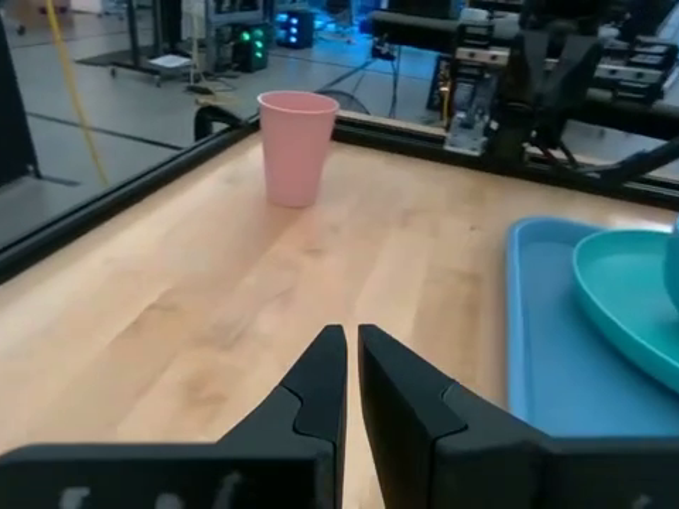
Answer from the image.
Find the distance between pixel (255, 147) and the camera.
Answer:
about 66.2 centimeters
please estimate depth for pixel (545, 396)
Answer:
about 32.3 centimeters
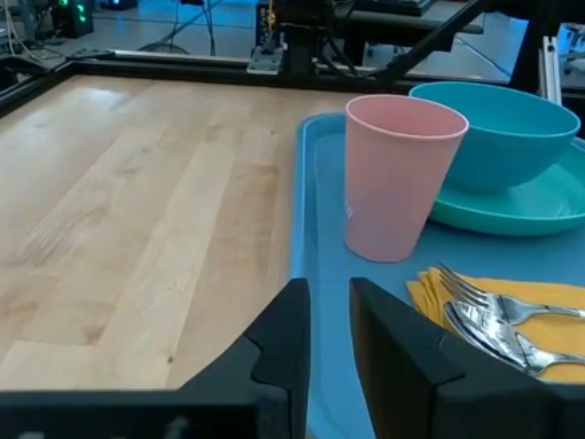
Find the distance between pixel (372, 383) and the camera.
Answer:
about 8.7 centimeters
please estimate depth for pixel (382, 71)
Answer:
about 71.6 centimeters
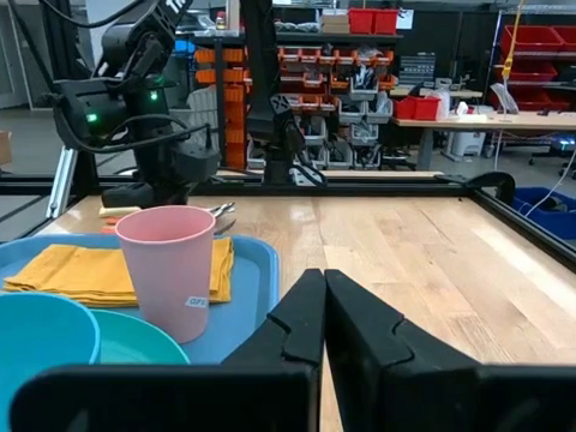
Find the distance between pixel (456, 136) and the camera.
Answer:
about 354.3 centimeters
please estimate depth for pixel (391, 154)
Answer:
about 253.5 centimeters
